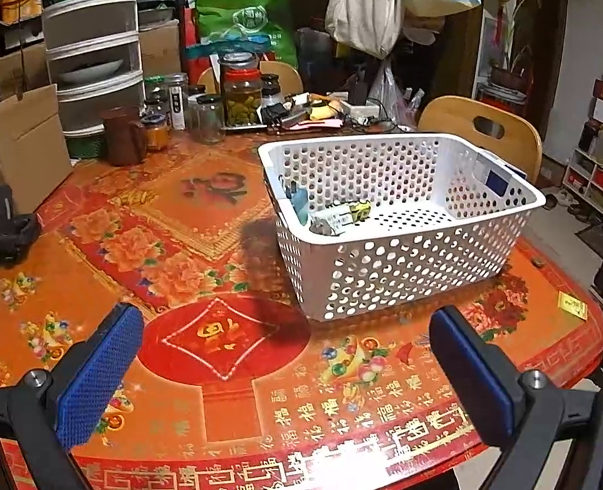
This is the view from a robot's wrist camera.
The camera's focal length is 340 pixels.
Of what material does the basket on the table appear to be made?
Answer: White plastic.
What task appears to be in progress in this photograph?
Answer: The gripper appears to be placing small items into a basket or removing them from it.
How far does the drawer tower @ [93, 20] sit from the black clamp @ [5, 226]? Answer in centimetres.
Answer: Around 47.5 cm, point to point.
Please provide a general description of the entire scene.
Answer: A gripper with two blue-padded fingers faces a table with a red and orange festive pattern, on which a white perforated basket holds a few small items. Jars, a brown mug and assorted clutter stand towards the back of the table, near a set of white drawers. Wooden chairs and a shelf are visible in the background.
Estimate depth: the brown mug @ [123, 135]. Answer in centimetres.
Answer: 60.2 cm or so.
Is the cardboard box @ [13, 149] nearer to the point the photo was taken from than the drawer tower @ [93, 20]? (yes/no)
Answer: yes
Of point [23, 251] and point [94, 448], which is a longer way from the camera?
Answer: Point [23, 251] is farther.
